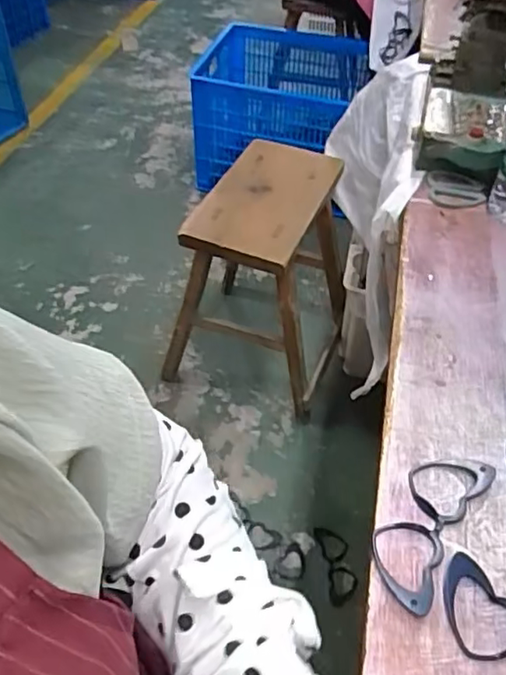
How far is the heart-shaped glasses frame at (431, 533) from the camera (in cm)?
49.6
